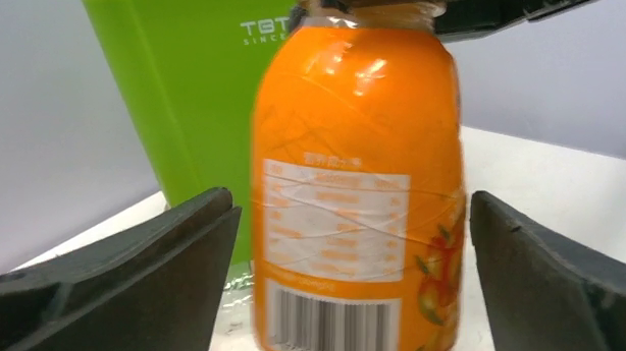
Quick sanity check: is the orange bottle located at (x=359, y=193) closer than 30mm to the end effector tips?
no
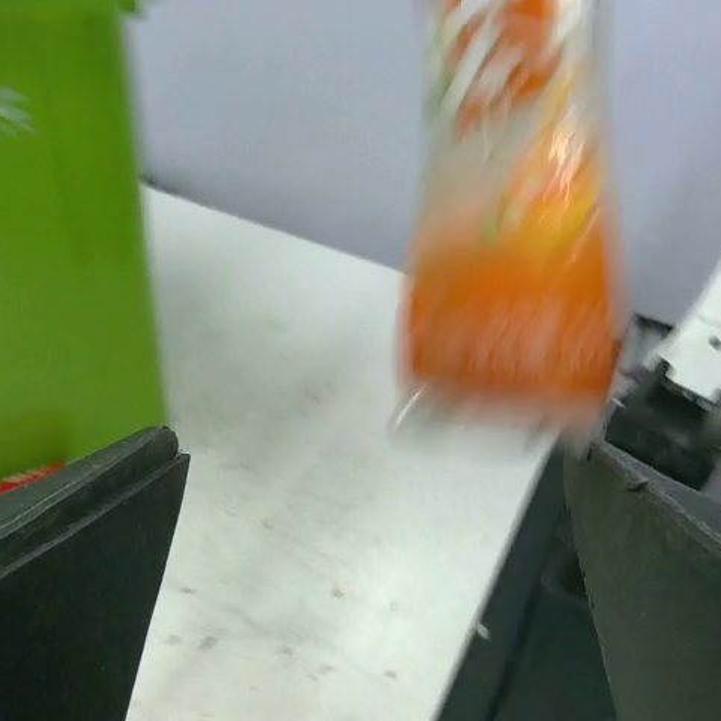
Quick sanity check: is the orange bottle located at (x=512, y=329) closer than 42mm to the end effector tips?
no
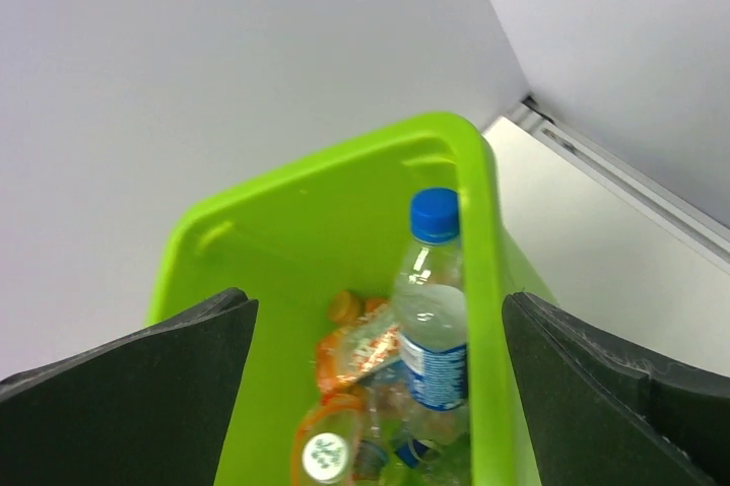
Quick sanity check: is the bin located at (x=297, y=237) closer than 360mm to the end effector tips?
yes
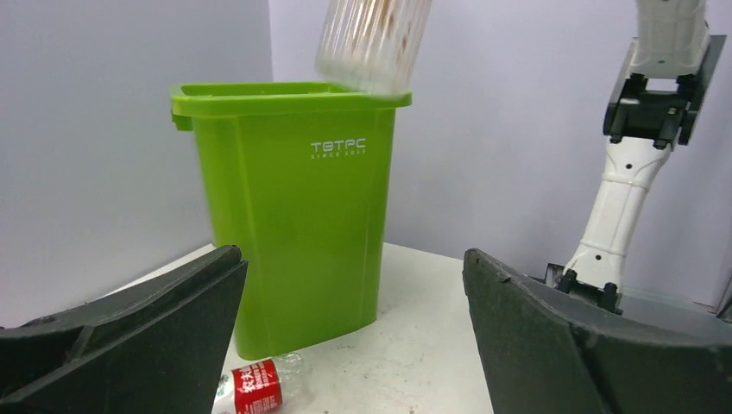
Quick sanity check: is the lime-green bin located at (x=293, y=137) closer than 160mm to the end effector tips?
no
